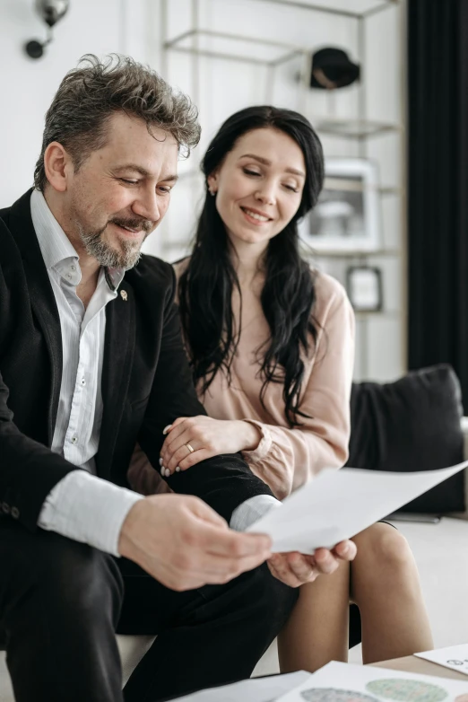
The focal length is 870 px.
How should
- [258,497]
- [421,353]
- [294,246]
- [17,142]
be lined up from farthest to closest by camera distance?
[421,353] > [17,142] > [294,246] > [258,497]

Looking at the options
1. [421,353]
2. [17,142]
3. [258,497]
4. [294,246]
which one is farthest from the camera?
[421,353]

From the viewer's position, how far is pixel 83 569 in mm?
1058

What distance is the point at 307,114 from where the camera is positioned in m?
4.05

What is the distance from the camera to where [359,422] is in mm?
2363

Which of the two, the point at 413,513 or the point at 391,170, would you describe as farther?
the point at 391,170

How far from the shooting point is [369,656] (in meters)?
1.38

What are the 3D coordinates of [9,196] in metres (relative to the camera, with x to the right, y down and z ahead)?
(-0.89, -0.61, 3.44)

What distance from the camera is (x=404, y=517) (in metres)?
2.35

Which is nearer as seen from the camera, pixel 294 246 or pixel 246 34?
pixel 294 246

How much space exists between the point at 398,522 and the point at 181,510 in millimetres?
1368

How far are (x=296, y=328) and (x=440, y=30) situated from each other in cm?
269

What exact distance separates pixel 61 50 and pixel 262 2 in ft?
3.40

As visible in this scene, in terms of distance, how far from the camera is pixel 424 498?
2.33m

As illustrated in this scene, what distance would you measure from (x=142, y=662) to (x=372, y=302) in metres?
3.06

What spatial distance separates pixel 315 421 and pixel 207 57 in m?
2.52

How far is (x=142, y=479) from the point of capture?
178 centimetres

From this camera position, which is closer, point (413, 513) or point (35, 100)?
point (413, 513)

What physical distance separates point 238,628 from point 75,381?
1.58 ft

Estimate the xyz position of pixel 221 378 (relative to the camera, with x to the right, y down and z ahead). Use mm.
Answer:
(-26, 59, 1890)

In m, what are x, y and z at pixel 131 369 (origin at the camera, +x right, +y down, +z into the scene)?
(-0.18, 0.03, 1.53)

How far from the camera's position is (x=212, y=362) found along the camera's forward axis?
74.5 inches

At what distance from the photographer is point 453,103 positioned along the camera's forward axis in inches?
159
